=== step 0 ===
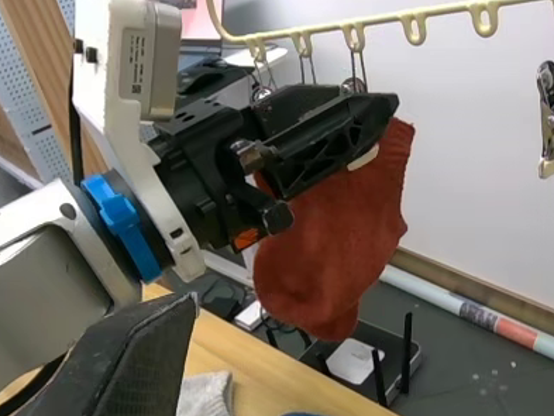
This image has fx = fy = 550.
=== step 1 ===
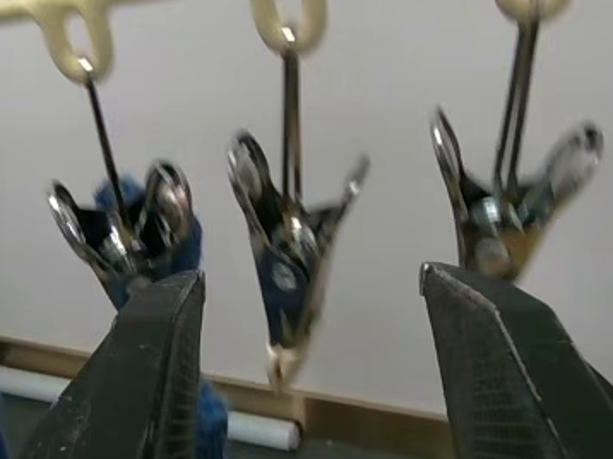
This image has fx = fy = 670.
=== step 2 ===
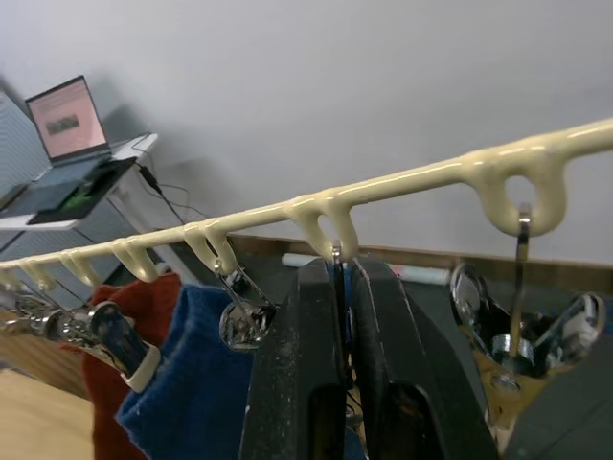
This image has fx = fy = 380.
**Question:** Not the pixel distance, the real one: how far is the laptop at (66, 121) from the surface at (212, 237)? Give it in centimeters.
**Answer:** 123.7

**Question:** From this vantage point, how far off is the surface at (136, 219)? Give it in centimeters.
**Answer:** 103.3

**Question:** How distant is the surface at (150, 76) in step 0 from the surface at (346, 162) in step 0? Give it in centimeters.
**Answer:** 9.8

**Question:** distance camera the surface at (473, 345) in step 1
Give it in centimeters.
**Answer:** 8.8

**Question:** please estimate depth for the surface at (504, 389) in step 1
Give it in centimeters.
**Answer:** 7.8

